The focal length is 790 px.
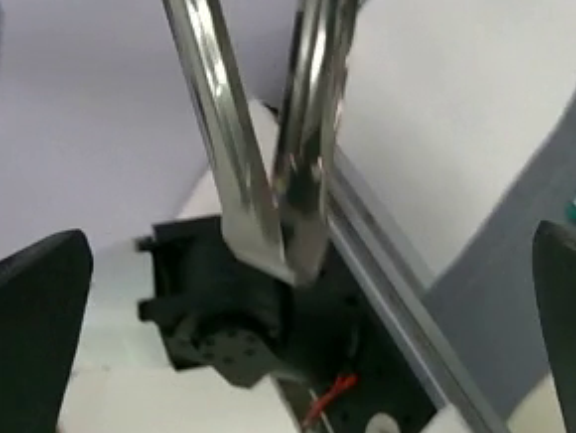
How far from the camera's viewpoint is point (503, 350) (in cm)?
42.9

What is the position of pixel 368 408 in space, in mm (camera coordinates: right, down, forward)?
(51, 119, 501)

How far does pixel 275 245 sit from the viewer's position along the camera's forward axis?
0.223 meters

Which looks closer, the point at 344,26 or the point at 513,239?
the point at 344,26

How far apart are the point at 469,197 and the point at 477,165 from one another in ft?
0.068

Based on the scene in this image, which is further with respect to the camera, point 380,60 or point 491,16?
point 380,60

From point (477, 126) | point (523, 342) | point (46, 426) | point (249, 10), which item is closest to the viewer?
point (46, 426)

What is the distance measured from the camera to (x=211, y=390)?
668mm

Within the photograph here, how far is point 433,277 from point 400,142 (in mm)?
114

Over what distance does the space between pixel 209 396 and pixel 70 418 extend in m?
0.277

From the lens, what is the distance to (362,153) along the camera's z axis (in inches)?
23.20

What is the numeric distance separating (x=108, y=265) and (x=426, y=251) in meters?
0.194

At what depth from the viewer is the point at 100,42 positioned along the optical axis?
2.185ft

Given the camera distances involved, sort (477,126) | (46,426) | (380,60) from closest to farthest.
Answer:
(46,426)
(477,126)
(380,60)

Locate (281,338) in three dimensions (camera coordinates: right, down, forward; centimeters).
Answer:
(-0.3, 7.0, 46.4)

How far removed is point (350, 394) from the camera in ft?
1.697

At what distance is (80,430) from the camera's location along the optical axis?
33.43 inches

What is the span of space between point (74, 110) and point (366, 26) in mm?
266

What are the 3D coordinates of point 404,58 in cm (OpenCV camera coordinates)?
(8.8, -11.9, 58.1)

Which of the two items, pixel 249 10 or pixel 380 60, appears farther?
pixel 249 10

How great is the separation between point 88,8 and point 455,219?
1.175 feet

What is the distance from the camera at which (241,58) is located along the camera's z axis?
2.335 ft

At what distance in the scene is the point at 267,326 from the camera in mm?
452
